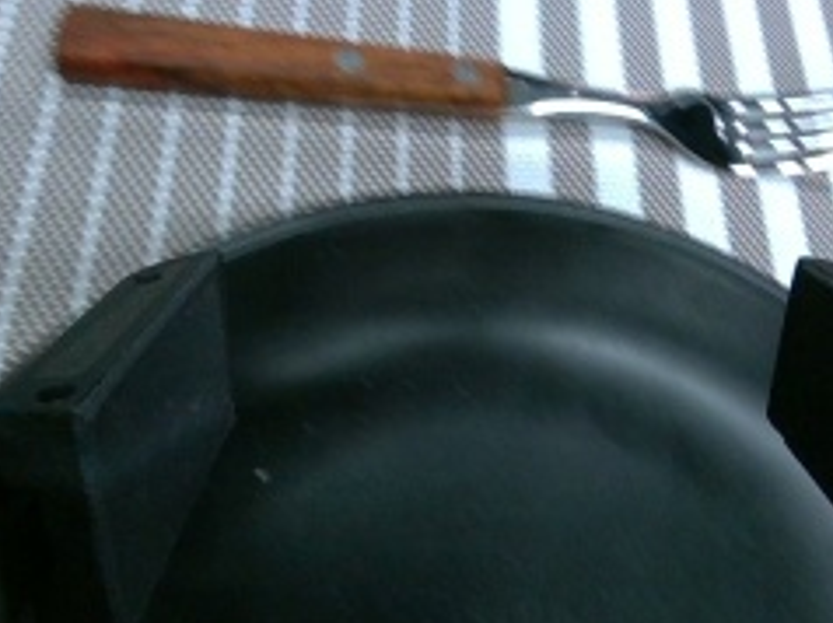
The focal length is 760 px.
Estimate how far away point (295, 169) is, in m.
0.168
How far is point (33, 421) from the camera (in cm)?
6.3
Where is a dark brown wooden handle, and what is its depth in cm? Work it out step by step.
Pixel: (127, 50)
Opposite edges: (61, 41), (506, 91)
Apparent span = √((506 - 61)² + (91 - 41)²) = 448 px
Physical span ≈ 9.7 cm
Distance = focal length × physical span / apparent span = 760 × 9.7 / 448 = 16.5 cm
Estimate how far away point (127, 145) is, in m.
0.161
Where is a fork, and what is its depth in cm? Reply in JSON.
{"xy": [827, 127], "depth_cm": 20.7}
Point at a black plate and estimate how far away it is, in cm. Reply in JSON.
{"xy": [512, 512], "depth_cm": 14.3}
